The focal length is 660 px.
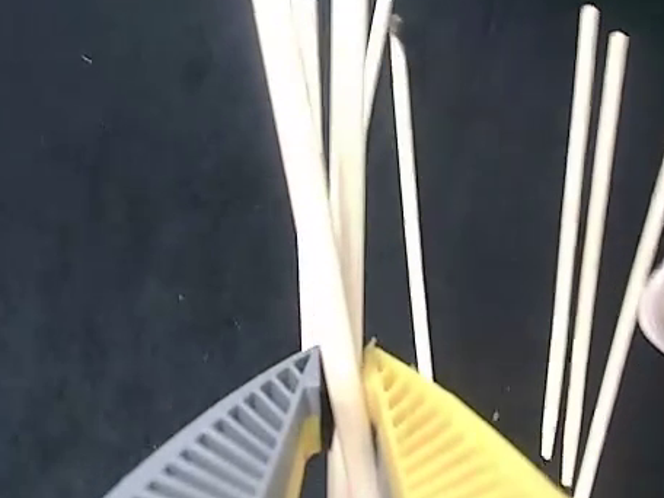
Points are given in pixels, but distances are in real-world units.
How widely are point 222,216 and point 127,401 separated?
89mm

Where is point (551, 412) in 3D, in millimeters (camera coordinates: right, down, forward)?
(92, 69, 273)

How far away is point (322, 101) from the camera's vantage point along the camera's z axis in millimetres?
286

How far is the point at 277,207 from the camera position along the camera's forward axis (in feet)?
0.94

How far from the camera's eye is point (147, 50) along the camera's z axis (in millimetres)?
295

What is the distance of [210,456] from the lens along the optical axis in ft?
0.34

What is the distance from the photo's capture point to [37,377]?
0.29m

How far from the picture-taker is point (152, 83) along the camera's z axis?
0.965ft

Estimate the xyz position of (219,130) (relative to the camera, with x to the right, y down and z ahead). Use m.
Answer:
(-0.049, -0.051, 0.291)

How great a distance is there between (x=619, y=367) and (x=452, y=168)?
10.9 cm

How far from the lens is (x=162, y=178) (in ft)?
0.96

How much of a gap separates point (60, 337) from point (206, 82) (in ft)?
0.42

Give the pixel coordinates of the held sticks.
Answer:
(299, 198)

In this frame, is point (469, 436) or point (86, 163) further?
point (86, 163)

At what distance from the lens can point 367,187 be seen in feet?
0.94

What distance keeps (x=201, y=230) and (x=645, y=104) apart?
0.20m

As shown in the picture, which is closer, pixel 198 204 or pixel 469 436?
pixel 469 436

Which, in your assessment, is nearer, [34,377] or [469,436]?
[469,436]
